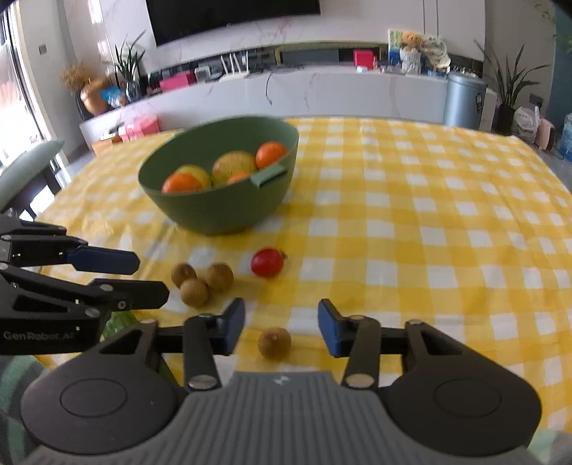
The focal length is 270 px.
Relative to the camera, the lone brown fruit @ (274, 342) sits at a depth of 185 millimeters.
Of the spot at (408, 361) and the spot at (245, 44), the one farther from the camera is the spot at (245, 44).
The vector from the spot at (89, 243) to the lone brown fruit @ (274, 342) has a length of 325 millimeters.
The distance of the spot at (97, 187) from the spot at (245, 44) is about 1646 millimeters.
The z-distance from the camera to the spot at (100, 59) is 1553 millimeters.
